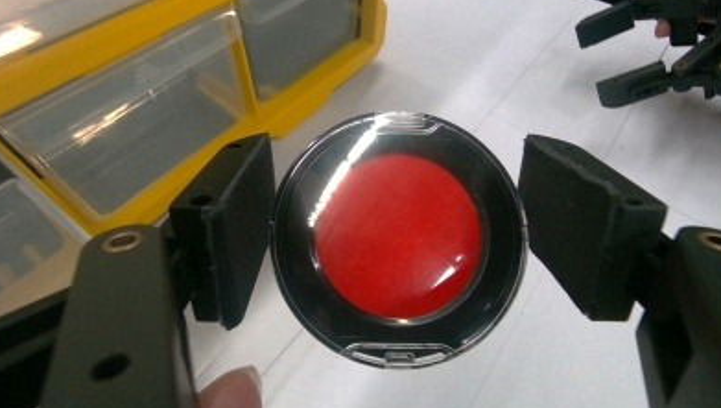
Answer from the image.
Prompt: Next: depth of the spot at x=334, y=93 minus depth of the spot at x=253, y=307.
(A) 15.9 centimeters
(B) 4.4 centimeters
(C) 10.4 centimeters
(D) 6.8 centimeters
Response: C

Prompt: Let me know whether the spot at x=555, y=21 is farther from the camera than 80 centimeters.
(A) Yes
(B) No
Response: B

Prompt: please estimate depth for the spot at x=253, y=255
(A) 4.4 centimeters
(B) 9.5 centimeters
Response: B

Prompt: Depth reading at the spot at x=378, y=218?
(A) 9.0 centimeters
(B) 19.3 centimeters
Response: A

